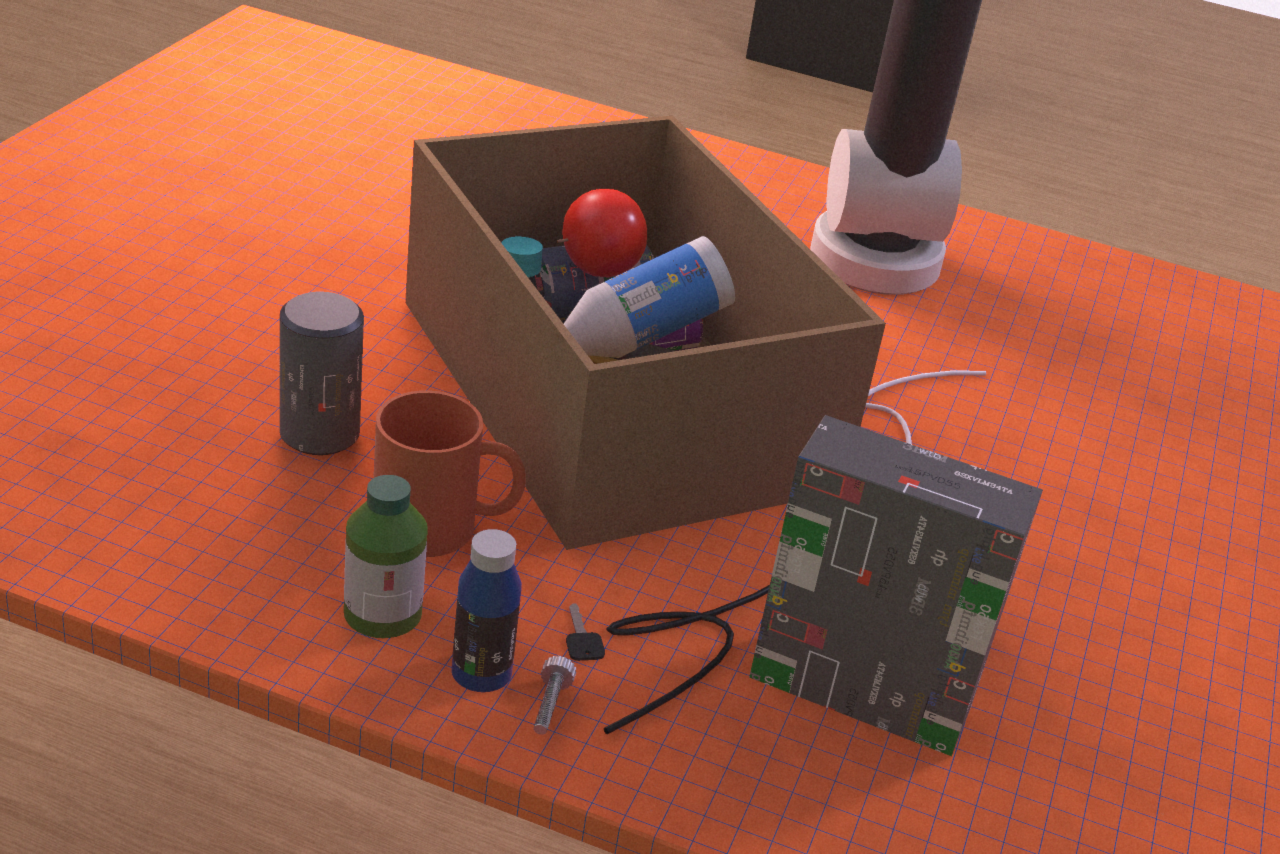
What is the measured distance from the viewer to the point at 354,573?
1192 mm

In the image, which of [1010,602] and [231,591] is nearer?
[231,591]

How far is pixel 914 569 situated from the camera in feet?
3.684

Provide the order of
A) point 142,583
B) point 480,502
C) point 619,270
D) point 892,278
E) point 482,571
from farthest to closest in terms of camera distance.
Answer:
point 892,278 → point 619,270 → point 480,502 → point 142,583 → point 482,571

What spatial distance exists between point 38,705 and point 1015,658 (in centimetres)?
156.5

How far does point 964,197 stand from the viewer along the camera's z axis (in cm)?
402.6

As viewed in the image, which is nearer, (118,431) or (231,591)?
(231,591)

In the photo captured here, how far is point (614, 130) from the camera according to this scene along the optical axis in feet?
5.168

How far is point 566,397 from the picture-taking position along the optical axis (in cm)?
127.4

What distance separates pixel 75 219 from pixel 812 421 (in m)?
0.769

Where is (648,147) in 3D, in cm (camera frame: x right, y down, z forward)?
(0.8, -26.6, 160.4)

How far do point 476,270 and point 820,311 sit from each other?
0.290 metres

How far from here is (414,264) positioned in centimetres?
154.9

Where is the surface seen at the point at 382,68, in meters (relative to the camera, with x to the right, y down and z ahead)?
(-0.308, -0.429, 2.013)

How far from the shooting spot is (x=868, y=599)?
115.1 cm

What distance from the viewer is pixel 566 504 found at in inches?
51.54

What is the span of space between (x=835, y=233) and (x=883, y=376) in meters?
0.214
